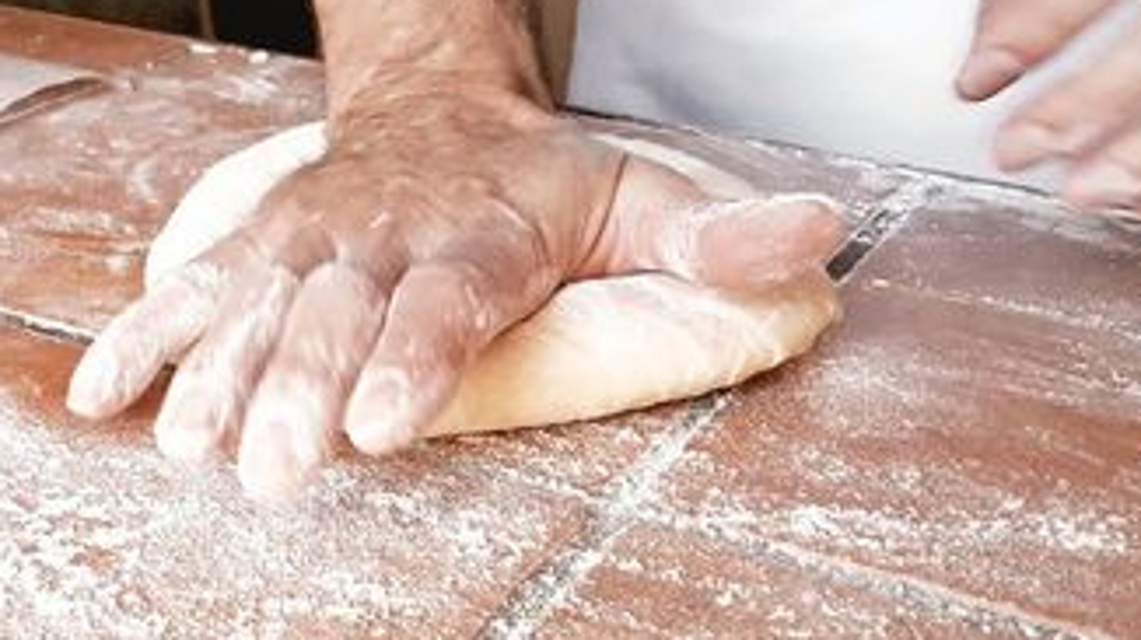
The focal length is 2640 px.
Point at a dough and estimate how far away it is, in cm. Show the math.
Position in the image: (572, 326)
Edges: (173, 222), (810, 347)
Size in the image = √((810 - 173)² + (347 - 222)²) = 649 px
Real size ≈ 17.0 cm
Distance from the camera = focal length × real size / size in the image = 2640 × 17.0 / 649 = 69.2 cm
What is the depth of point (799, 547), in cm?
62.9
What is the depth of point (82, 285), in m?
0.78
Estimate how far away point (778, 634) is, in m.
0.60
